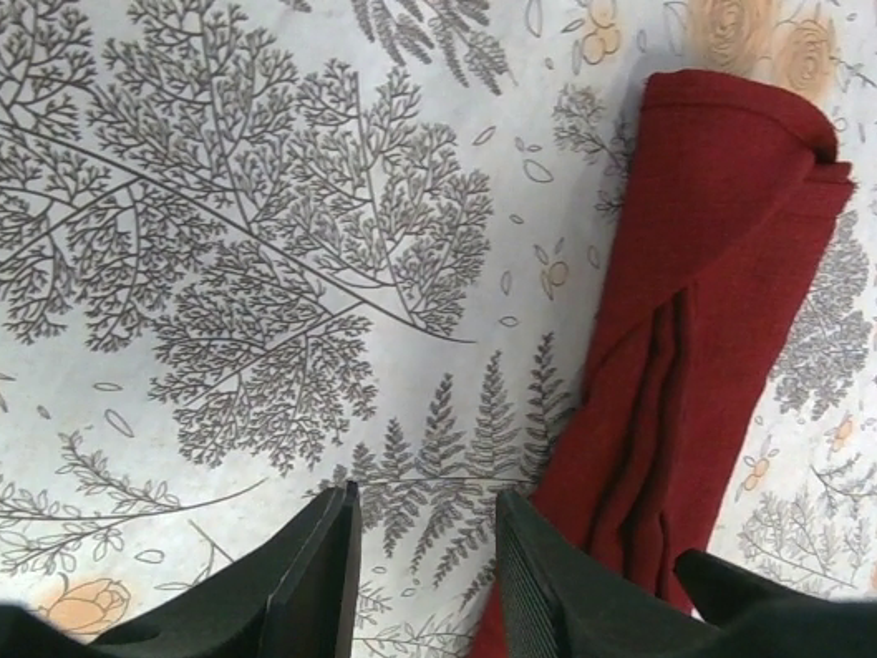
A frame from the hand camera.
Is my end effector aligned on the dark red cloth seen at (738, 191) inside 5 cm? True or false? false
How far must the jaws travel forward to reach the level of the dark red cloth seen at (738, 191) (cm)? The approach-axis offset between the TCP and the dark red cloth seen at (738, 191) is 9.2 cm.
